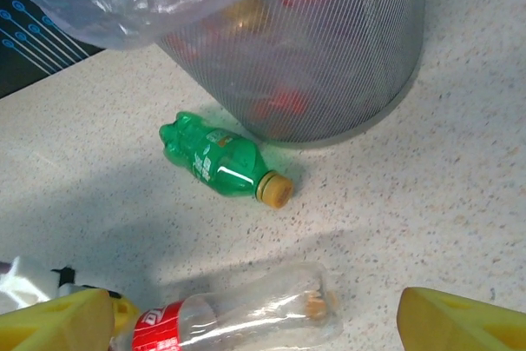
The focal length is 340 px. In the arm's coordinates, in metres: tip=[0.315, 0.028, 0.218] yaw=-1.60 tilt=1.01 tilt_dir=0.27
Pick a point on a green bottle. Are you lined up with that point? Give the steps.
Green bottle: pixel (222, 163)
Spot straight below the gripper: (368, 336)
Offset right in the image ≈ -0.098 m
Offset up in the image ≈ 0.146 m
Image right, in the arm's axes = (cos(yaw), sin(yaw)) = (cos(-1.60), sin(-1.60)) = (-0.029, -1.000)
Image up, in the arm's axes = (-sin(yaw), cos(yaw)) = (1.000, -0.029)
Move = offset right × image right + offset up × image up = -0.098 × (-0.029, -1.000) + 0.146 × (1.000, -0.029) = (0.149, 0.094) m
New position = tip + move = (0.315, 0.028) + (0.149, 0.094) = (0.464, 0.122) m
Length of the move = √(0.149² + 0.094²) = 0.176 m
Lined up (within 0.02 m)? 0.176 ≥ 0.02, so no
